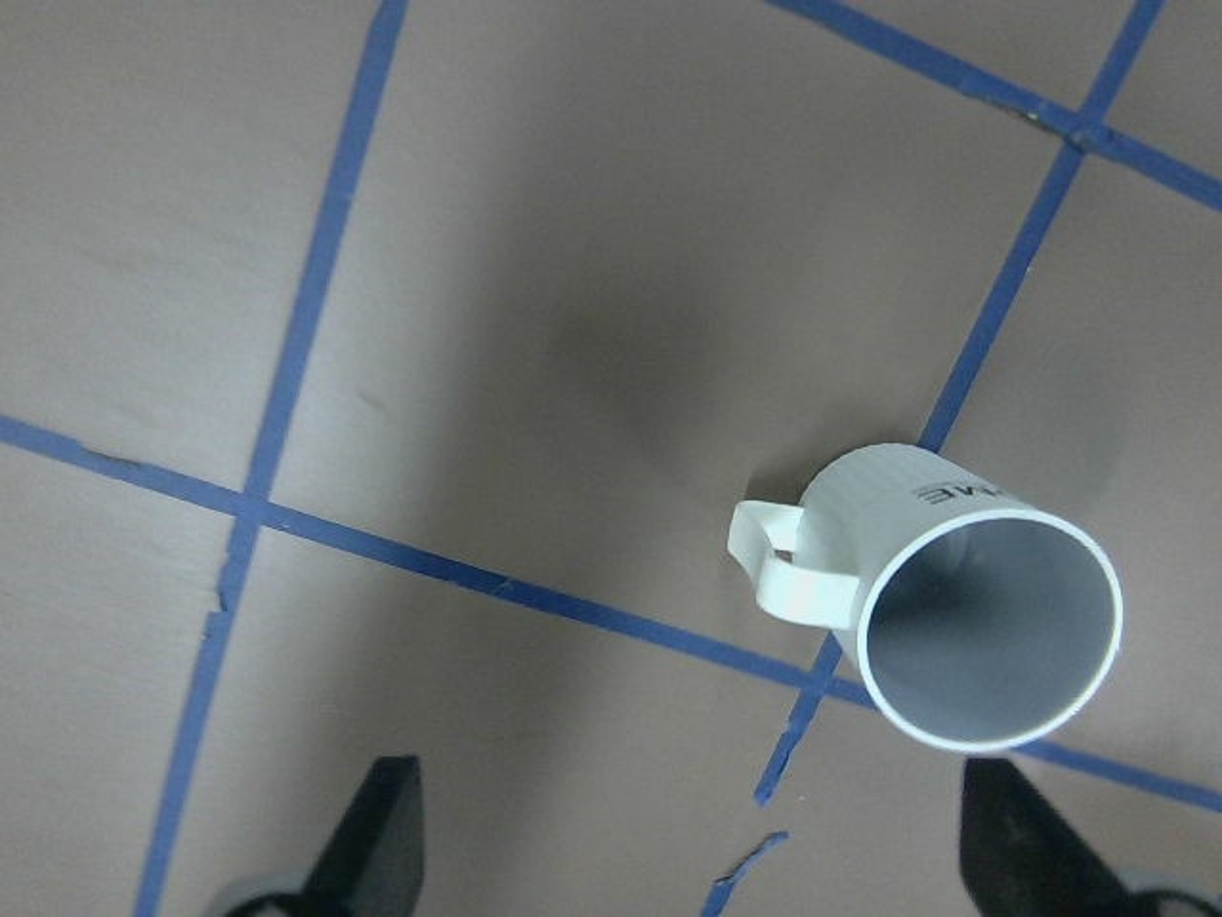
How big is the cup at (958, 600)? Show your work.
Real span ≈ 12.9 cm
Edges: (816, 476), (1079, 706)
Span in pixels = √((1079 - 816)² + (706 - 476)²) = 349 px
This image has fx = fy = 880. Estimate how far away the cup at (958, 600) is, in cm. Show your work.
Distance from the camera = focal length × real span / span in pixels = 880 × 12.9 / 349 = 32.5 cm
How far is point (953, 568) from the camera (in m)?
0.37
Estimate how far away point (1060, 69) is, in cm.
34.9
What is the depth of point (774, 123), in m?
0.34
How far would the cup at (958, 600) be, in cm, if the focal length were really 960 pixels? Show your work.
Distance from the camera = focal length × real span / span in pixels = 960 × 12.9 / 349 = 35.5 cm
